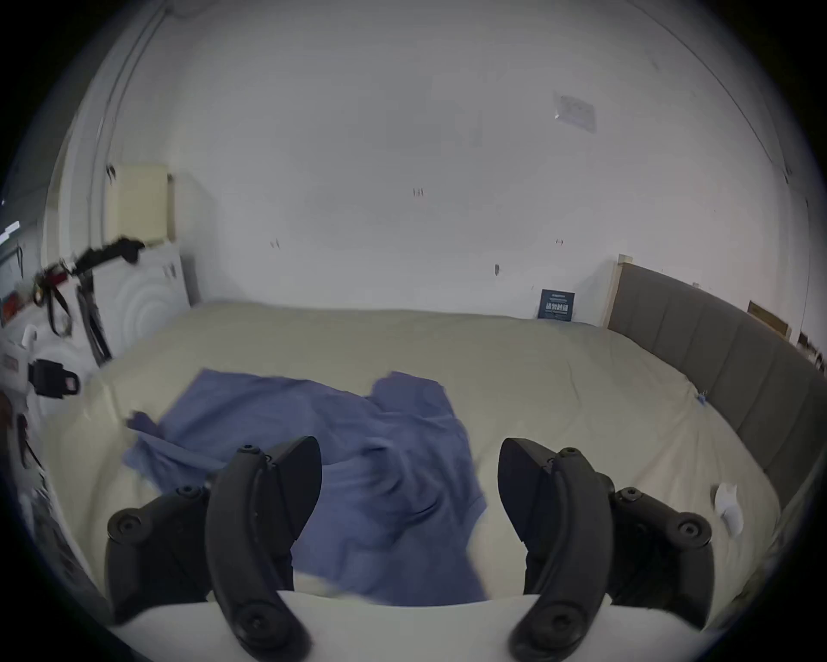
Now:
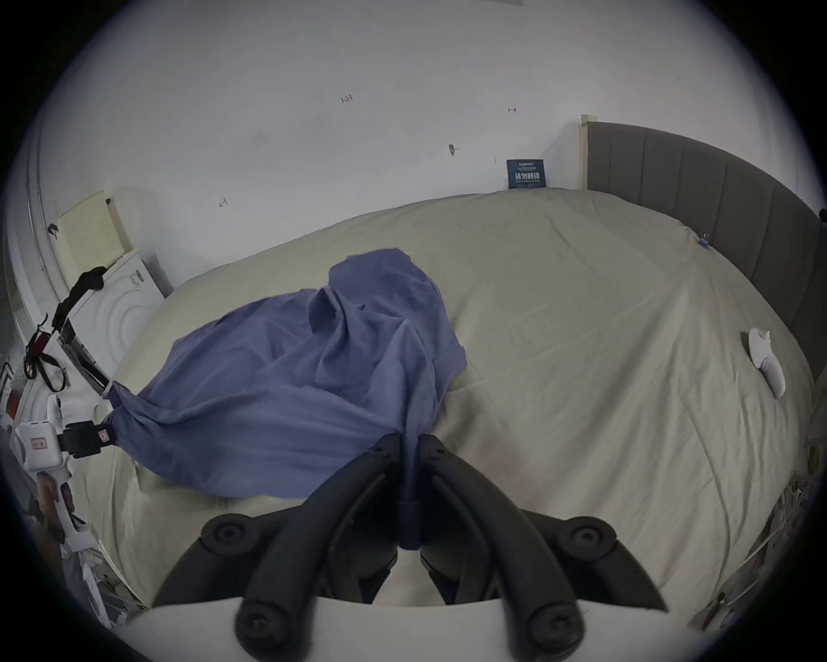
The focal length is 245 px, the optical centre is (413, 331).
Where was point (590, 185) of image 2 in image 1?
[612, 325]
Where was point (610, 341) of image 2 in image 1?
hidden
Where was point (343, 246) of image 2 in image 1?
[383, 345]
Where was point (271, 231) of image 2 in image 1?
[313, 291]
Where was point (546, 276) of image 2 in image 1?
[556, 434]
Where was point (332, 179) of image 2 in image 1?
[384, 266]
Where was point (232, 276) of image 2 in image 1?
[267, 324]
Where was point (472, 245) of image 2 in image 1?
[499, 387]
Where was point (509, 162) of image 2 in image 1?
[544, 291]
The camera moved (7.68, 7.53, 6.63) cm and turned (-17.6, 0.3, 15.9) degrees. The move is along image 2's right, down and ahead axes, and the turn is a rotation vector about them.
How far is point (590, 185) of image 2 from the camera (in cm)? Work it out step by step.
Match in image 1: (612, 325)
Lens distortion: too large to triangulate
Depth ≈ 72.2 cm
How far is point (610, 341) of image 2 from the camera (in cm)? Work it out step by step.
Match in image 1: hidden, so can't triangulate
Depth ≈ 22.6 cm
